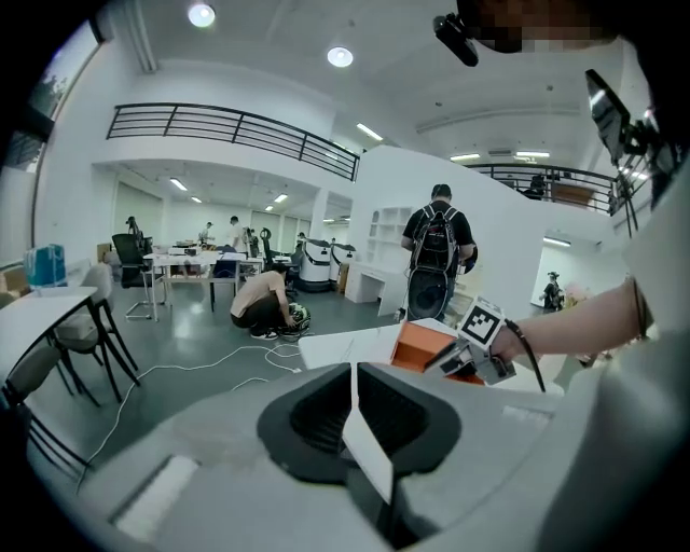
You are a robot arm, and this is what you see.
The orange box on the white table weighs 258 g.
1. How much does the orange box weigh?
258 g
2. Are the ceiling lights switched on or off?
The ceiling lights are switched on.
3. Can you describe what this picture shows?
A fisheye view from a gripper shows a bright, white-walled workspace with desks, chairs, a balcony with dark railings, several people, and an arm reaching towards an orange box on a white table.
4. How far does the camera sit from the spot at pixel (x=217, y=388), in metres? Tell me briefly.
About 0.80 m.
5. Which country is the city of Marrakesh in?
Marrakesh is in Morocco.
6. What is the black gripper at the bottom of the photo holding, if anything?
It seems to have a thin, flat white piece between its jaws.
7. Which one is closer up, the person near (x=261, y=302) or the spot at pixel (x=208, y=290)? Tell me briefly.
The person near (x=261, y=302), it seems.
